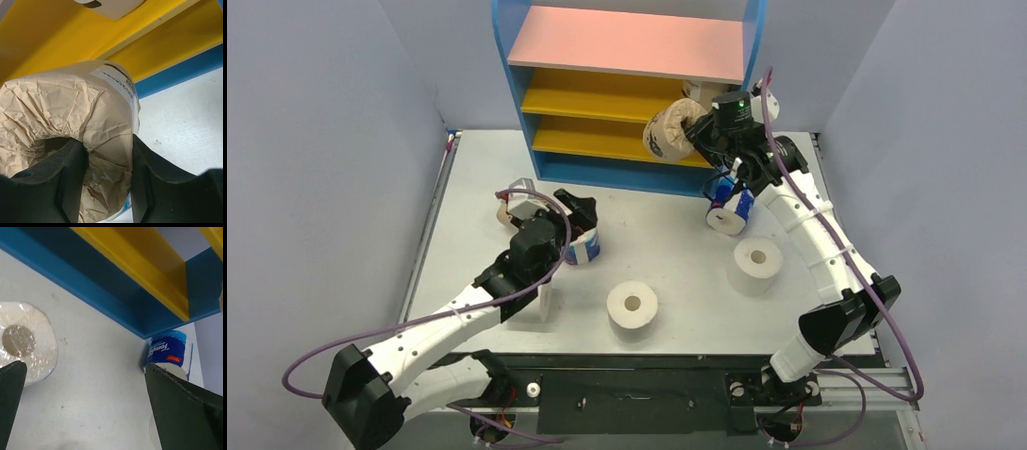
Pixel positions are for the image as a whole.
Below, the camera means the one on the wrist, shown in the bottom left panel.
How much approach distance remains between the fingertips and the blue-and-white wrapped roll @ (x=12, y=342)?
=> 0.064m
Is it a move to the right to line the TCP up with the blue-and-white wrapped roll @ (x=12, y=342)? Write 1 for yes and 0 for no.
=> 0
